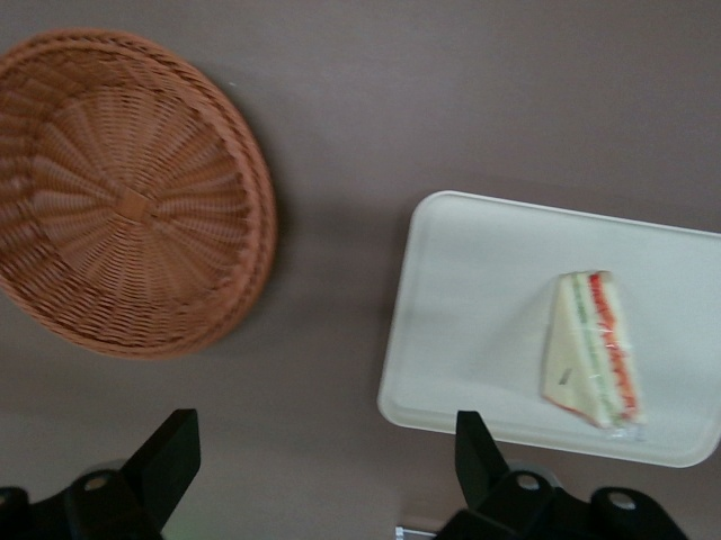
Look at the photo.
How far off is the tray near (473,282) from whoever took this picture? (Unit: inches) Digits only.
17.5
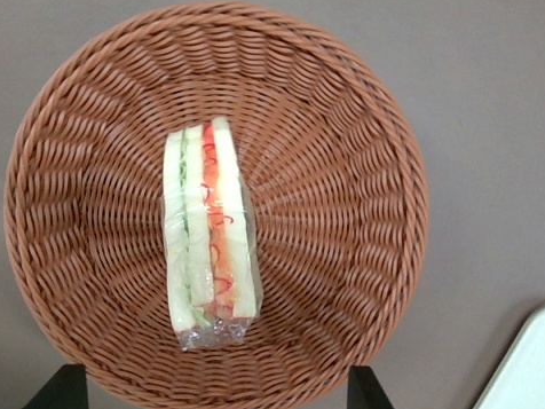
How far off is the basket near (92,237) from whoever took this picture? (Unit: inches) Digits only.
13.4
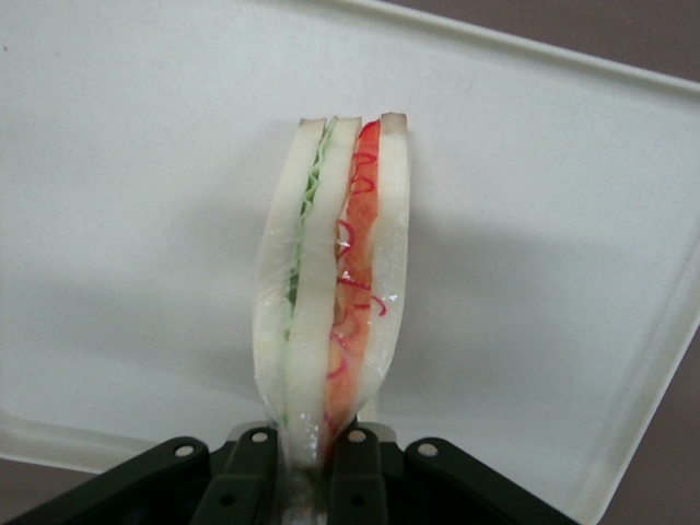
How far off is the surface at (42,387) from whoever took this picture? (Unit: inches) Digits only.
9.3
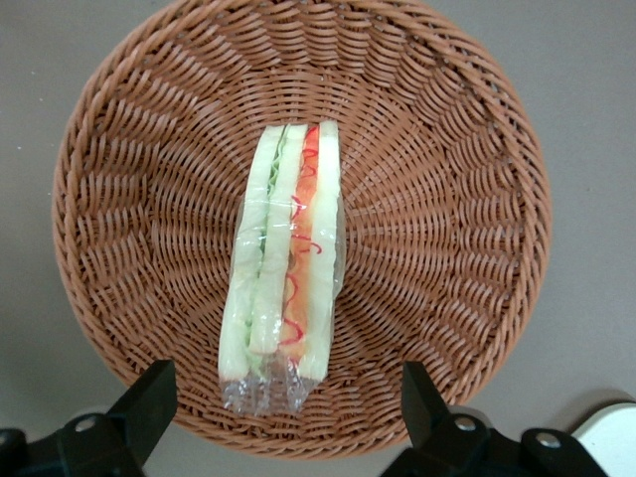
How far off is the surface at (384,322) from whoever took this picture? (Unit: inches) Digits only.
10.9
